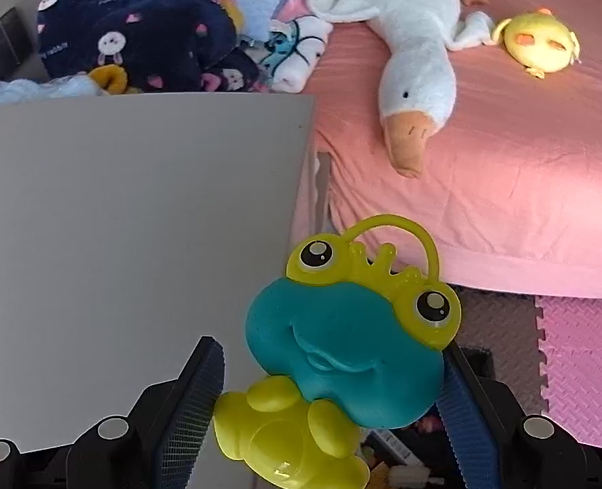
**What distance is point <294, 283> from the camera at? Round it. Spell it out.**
eleven centimetres

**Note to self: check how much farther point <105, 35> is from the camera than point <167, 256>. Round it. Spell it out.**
twenty-two centimetres

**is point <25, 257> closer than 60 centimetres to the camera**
yes

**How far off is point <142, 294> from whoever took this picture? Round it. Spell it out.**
twenty-three centimetres

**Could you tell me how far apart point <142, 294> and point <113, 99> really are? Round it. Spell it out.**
twenty-one centimetres

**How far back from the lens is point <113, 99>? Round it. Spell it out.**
thirty-four centimetres

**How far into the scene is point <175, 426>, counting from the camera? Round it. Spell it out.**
eight centimetres

